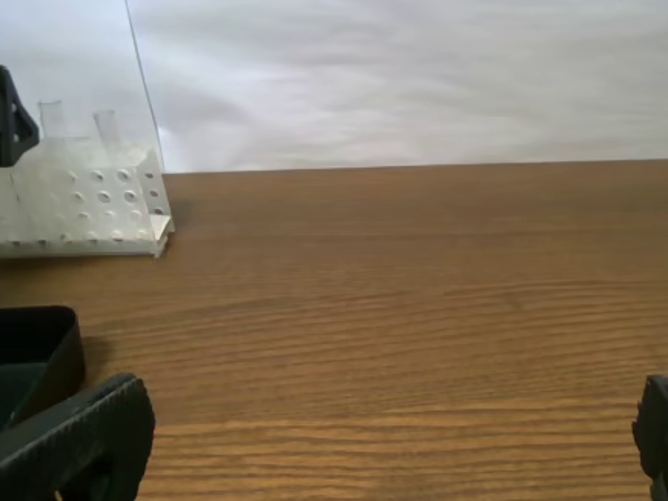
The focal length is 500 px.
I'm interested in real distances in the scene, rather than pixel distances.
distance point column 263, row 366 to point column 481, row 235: 0.25 meters.
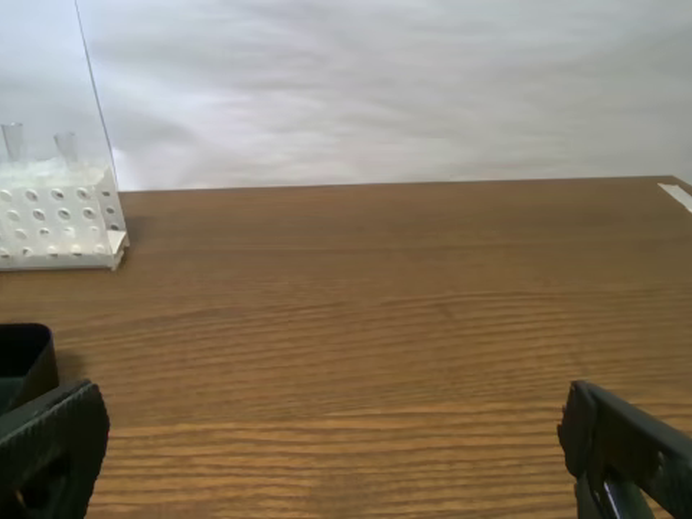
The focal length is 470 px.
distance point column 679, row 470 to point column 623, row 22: 0.66 meters.
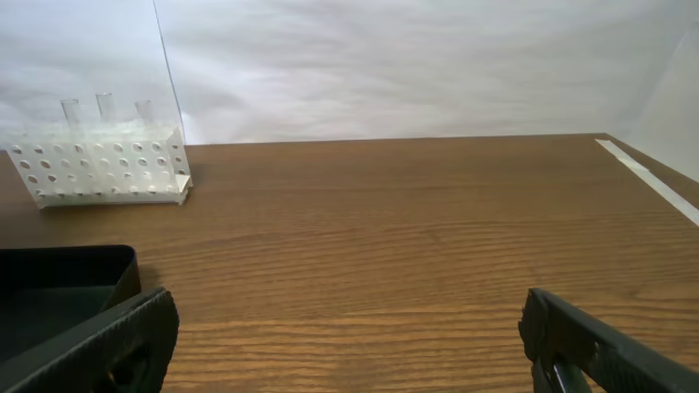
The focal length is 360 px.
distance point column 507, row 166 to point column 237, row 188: 0.41 meters.
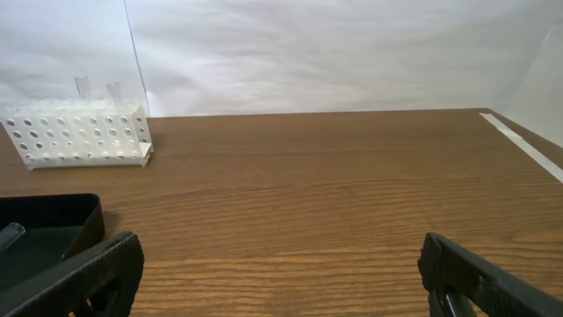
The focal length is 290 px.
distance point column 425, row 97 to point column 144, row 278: 0.70 meters.
